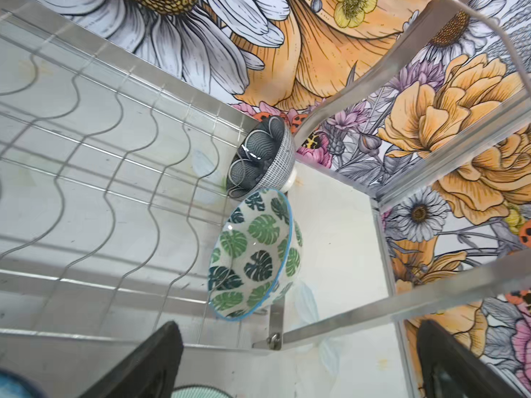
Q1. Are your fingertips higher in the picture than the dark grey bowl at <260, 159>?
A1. No.

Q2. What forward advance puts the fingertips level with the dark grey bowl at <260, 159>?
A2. 28.5 cm.

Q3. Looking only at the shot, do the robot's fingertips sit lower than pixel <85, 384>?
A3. No.

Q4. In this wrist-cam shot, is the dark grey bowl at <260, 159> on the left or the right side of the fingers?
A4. Left.

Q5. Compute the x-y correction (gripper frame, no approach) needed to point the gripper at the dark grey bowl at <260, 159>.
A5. Left: 5.5 cm; down: 2.8 cm.

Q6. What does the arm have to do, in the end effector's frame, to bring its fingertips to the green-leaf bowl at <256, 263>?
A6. Left: 4.7 cm; down: 10.4 cm; forward: 15.8 cm.

